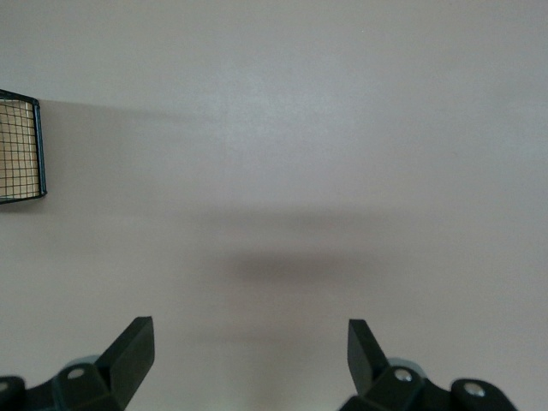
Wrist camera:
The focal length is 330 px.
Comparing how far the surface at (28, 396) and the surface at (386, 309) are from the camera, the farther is the surface at (386, 309).
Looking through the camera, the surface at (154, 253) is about 22.3 inches away.
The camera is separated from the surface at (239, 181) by 21.5 inches.
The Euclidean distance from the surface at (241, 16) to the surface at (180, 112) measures 6.9 inches.
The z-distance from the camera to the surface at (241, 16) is 20.0 inches.
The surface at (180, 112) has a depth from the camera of 20.8 inches.
